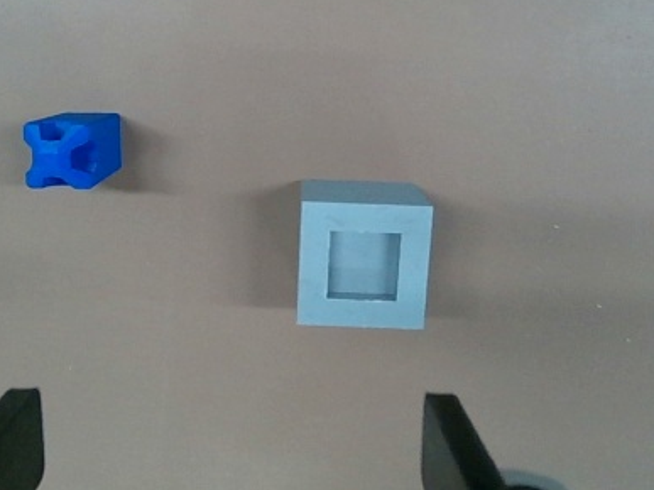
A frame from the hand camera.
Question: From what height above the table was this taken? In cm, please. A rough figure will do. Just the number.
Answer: 52

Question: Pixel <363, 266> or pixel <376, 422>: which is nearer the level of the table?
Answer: pixel <376, 422>

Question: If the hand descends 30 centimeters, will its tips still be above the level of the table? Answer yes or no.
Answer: Yes

